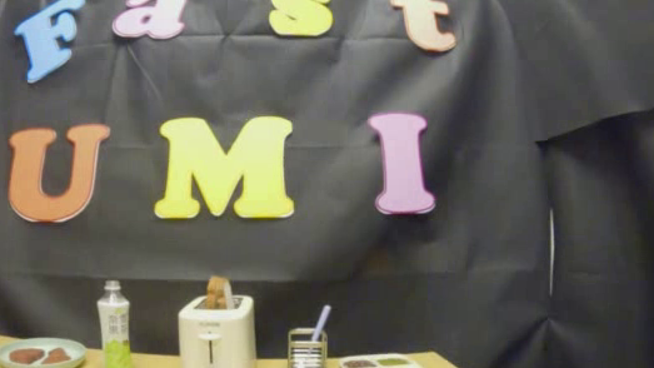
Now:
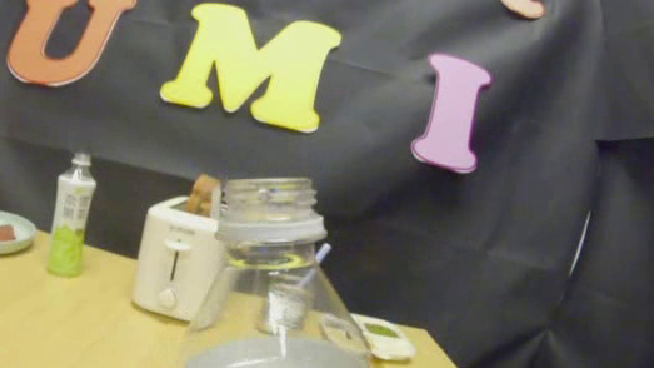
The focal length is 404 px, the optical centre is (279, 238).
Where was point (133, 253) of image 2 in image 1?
[174, 350]
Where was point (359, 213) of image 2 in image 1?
[349, 273]
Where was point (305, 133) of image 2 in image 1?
[284, 217]
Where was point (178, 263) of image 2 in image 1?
[213, 349]
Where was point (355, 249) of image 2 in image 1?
[354, 303]
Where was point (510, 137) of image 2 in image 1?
[458, 166]
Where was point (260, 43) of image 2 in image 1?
[226, 147]
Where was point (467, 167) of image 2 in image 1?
[427, 206]
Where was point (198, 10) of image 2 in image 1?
[165, 128]
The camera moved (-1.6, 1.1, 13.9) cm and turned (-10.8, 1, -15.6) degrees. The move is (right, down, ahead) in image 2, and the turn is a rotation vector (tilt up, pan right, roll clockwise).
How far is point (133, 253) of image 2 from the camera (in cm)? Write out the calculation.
Same point in image 1: (174, 350)
Lens distortion: too large to triangulate
Depth by eye ≈ 76.0 cm
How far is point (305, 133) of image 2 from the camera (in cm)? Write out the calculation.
Same point in image 1: (284, 217)
Lens distortion: too large to triangulate
Depth by eye ≈ 74.5 cm
